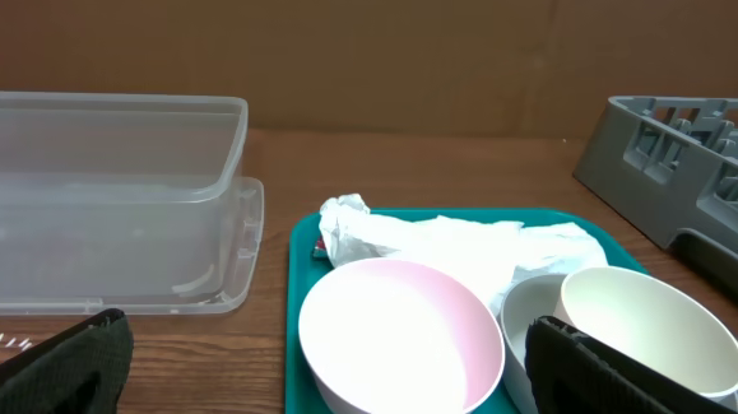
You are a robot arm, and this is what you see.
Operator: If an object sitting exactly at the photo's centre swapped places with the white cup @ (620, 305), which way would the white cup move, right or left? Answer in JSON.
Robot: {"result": "left"}
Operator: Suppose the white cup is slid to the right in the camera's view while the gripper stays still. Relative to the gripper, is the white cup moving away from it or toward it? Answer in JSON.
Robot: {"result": "away from it"}
